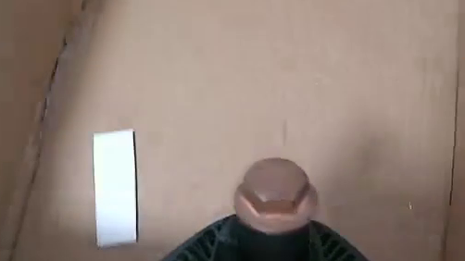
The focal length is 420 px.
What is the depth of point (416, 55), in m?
0.207
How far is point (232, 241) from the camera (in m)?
0.111
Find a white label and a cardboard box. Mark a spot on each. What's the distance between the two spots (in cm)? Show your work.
White label: pixel (115, 187), depth ~ 19.2 cm
Cardboard box: pixel (355, 78), depth ~ 20.5 cm
Difference in the image plane ~ 12.4 cm
Depth difference = 20.5 - 19.2 = 1.3 cm
Distance = sqrt(difference in the image plane**2 + depth difference**2) = sqrt(12.4**2 + 1.3**2) = 12.5 cm
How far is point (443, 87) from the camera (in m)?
0.200
